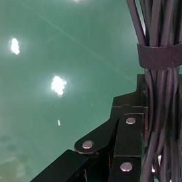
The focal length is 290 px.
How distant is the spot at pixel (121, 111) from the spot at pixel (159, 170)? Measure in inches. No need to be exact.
2 in

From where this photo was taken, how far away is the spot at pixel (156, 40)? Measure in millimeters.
133 mm

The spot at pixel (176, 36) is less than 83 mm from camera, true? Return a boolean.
False

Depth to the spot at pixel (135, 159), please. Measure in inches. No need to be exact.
4 in

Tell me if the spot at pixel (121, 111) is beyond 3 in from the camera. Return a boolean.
True

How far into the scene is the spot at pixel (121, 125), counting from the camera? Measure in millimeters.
121 mm

